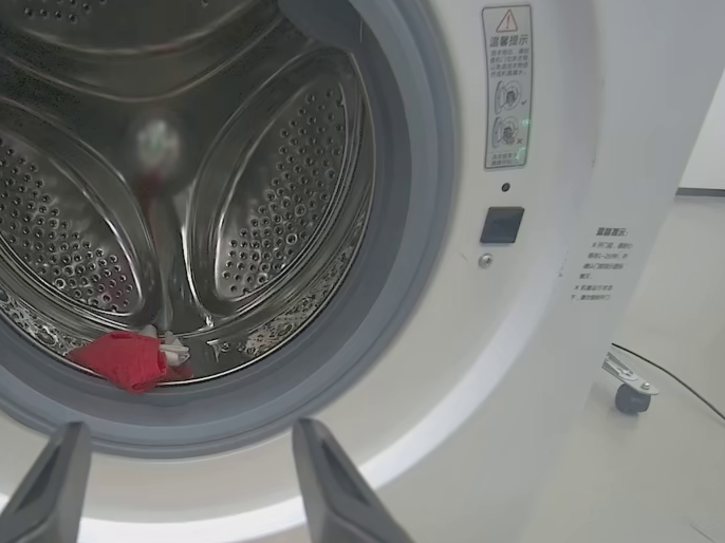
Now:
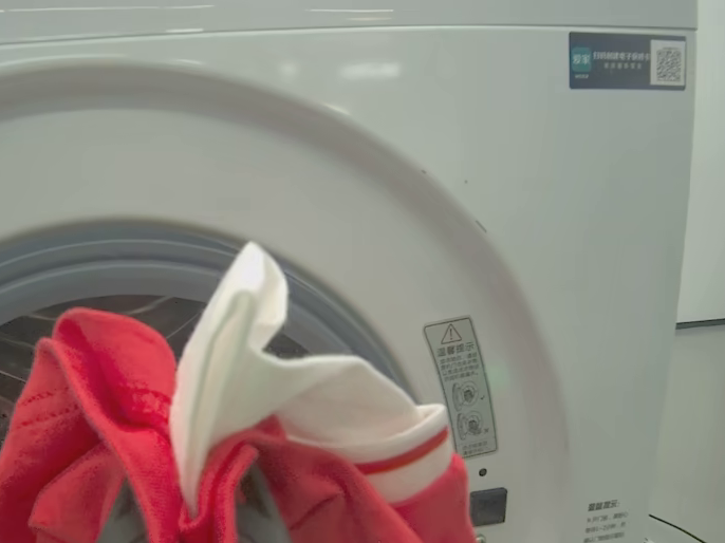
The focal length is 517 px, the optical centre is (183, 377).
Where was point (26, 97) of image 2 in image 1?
out of view
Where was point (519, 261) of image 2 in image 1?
out of view
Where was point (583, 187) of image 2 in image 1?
out of view
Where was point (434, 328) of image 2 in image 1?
[493, 11]
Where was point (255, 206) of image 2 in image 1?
out of view
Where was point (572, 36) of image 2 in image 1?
out of view
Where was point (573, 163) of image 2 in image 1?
out of view
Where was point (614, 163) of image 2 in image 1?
out of view
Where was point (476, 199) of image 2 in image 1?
out of view
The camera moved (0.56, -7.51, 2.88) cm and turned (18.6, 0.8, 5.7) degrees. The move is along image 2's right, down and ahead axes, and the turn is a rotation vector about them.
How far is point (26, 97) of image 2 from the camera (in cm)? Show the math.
Match in image 1: out of view, so can't triangulate
Depth by eye ≈ 20.7 cm
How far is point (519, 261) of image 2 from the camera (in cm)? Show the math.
Match in image 1: out of view, so can't triangulate
Depth by eye ≈ 23.7 cm
